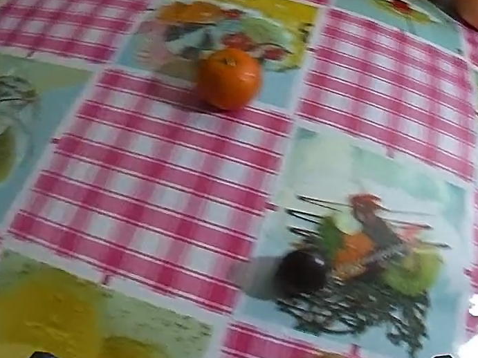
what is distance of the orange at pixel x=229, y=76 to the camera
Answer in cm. roughly 22.0 centimeters
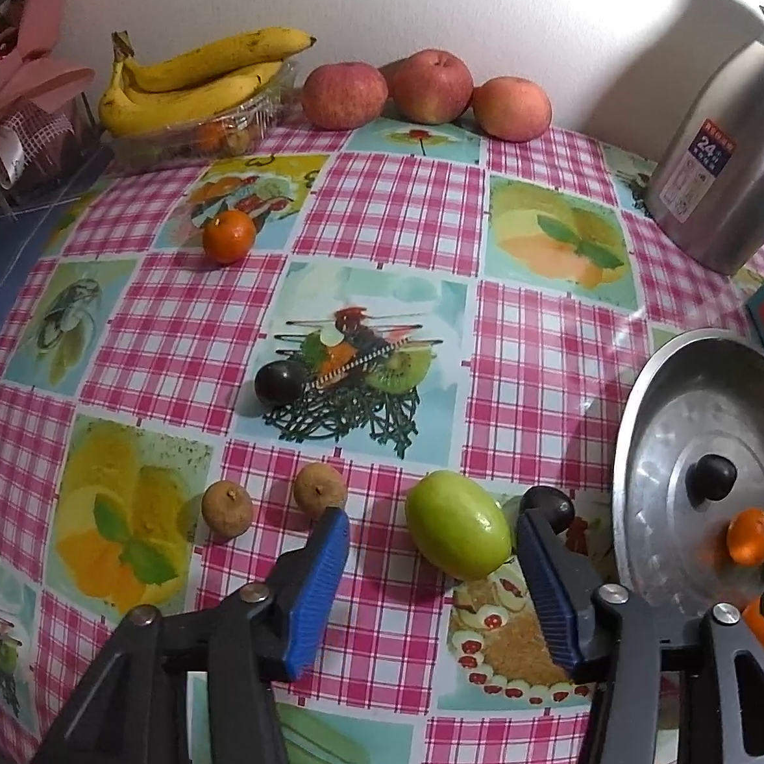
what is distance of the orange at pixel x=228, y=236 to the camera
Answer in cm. roughly 20.8 centimeters
